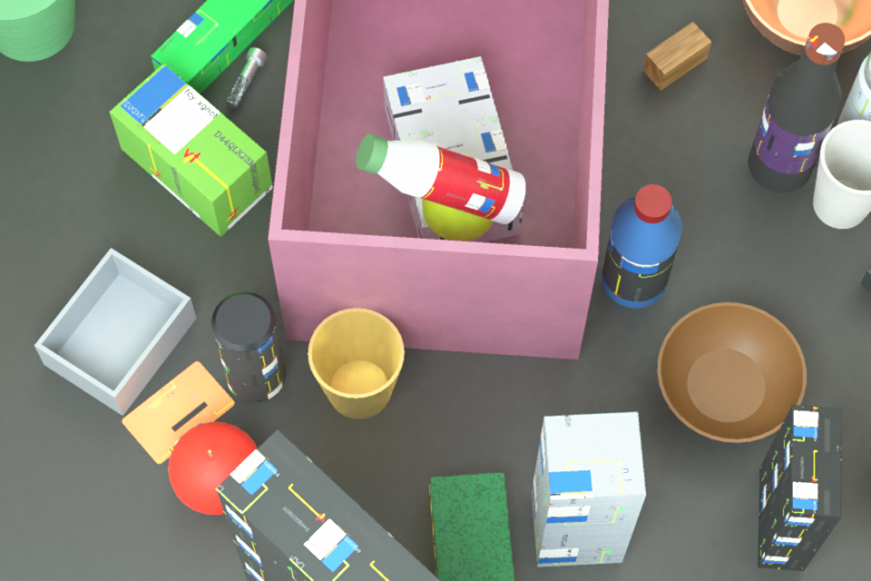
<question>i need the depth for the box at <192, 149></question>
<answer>5.7 ft</answer>
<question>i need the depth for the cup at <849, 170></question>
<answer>5.9 ft</answer>
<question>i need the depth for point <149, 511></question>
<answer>5.6 ft</answer>
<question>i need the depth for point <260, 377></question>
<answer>5.5 ft</answer>
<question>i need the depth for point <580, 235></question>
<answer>5.5 ft</answer>
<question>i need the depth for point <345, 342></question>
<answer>5.6 ft</answer>
